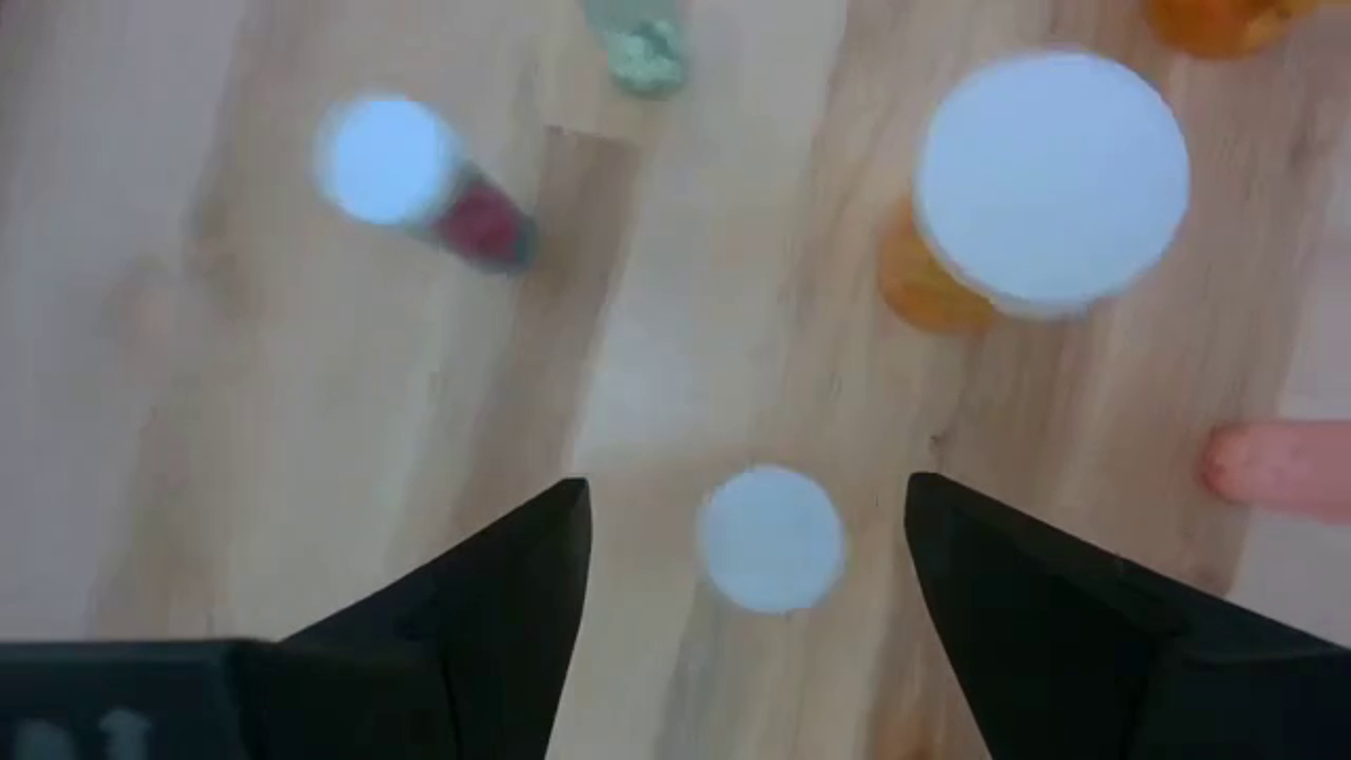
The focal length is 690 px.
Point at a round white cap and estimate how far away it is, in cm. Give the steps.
Position in the image: (771, 530)
Edge pixels: (741, 476), (801, 608)
Span in the image = √((801 − 741)² + (608 − 476)²) = 145 px
Real span ≈ 2.7 cm
Depth = focal length × real span / span in the image = 690 × 2.7 / 145 = 12.8 cm
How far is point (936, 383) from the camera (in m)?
0.183
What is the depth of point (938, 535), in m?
0.094
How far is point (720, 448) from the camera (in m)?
0.189
